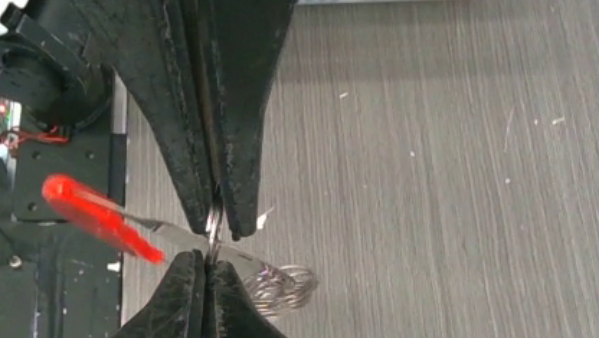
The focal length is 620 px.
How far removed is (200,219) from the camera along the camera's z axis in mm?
137

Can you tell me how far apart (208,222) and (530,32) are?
46.2 centimetres

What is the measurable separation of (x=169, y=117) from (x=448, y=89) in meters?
0.422

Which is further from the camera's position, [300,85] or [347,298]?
[300,85]

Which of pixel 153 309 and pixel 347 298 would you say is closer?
pixel 153 309

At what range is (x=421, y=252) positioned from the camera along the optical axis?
1.515 feet

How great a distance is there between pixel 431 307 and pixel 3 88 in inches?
12.72

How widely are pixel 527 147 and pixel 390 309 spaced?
167mm

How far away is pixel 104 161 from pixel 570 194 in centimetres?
34.8

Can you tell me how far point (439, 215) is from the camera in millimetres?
473

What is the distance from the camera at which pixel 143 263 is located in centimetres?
43.3

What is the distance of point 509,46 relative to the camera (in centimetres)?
52.8

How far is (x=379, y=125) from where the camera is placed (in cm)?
49.1

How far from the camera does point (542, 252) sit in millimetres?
473

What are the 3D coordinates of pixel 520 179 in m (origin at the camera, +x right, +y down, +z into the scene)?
(0.163, 0.008, 0.491)

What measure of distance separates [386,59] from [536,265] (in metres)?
0.191

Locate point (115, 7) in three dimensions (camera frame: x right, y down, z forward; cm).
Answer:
(-2.8, -2.5, 9.4)

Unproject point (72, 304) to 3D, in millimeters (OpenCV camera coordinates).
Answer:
(-159, 95, 417)

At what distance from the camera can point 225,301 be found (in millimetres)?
108

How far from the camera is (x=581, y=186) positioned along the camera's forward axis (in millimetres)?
494

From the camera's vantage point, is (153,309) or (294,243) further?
(294,243)

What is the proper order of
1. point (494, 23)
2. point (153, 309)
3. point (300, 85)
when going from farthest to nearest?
point (494, 23) > point (300, 85) > point (153, 309)

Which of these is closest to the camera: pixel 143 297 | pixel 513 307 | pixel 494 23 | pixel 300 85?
pixel 143 297
